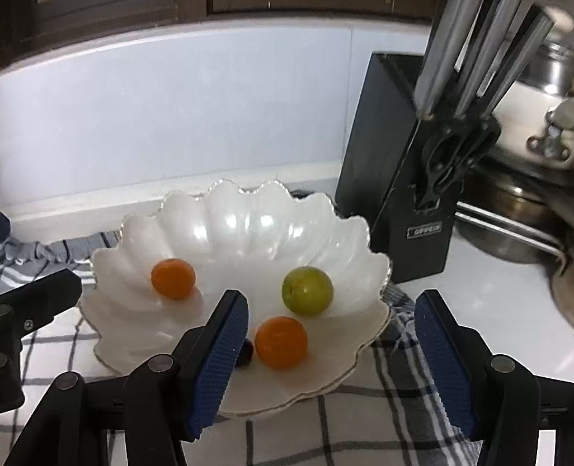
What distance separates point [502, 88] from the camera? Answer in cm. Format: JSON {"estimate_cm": 21.6}
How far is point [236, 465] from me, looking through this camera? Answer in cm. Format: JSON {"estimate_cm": 22.1}
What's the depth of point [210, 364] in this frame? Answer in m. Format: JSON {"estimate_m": 0.085}
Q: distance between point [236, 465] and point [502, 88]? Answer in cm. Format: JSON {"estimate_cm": 36.3}
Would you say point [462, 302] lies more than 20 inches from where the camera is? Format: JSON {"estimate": false}
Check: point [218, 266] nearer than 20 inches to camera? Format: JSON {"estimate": true}
